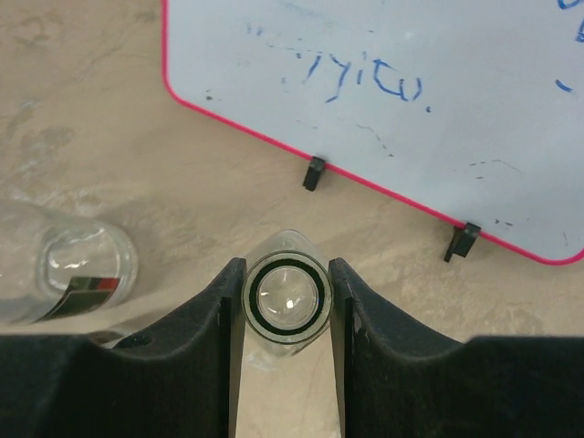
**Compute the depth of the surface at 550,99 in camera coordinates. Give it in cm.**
27.4 centimeters

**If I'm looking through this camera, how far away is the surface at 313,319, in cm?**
12.7 centimeters

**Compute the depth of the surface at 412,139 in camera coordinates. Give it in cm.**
33.2 centimeters

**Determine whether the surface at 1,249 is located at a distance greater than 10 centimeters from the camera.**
Yes

